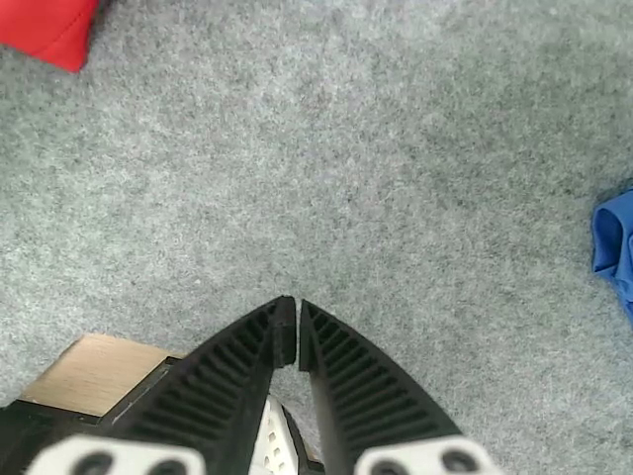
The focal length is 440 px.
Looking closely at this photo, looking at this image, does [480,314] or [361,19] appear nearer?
[361,19]

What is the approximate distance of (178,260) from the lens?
0.227m

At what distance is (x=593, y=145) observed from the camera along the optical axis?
22.0 centimetres

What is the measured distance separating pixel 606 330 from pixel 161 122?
0.263 metres

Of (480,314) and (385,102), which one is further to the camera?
(480,314)

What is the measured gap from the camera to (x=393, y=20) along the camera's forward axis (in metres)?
0.198

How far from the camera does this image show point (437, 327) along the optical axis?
0.244 m

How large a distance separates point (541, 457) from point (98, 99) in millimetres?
316

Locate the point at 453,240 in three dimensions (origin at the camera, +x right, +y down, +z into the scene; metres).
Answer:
(0.066, 0.001, 0.232)

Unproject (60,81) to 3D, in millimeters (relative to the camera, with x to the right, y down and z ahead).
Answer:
(-120, -71, 201)

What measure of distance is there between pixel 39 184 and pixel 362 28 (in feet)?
0.555

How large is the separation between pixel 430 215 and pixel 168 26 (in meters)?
0.150

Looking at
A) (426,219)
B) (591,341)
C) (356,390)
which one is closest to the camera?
(356,390)

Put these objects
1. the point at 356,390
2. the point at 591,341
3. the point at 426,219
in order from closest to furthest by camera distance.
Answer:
the point at 356,390, the point at 426,219, the point at 591,341

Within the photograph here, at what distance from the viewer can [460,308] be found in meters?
0.243

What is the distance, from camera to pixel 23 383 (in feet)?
0.781

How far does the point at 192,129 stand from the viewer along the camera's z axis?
21.0cm

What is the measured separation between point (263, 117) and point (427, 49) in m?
0.081

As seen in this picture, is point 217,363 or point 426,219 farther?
point 426,219

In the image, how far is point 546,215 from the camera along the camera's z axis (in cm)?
23.1

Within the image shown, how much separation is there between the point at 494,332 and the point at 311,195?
12.8 centimetres

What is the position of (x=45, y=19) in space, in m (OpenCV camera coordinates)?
(-0.114, -0.089, 0.180)

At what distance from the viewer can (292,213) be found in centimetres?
22.3
